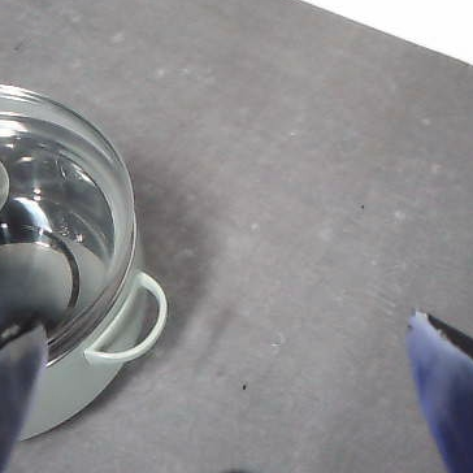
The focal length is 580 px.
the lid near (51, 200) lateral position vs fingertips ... left 15.7cm
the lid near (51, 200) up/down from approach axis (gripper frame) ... down 10.8cm
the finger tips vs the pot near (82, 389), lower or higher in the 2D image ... higher
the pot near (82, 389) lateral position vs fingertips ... left 10.8cm
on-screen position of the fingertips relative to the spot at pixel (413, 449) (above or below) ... above
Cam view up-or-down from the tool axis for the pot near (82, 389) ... down
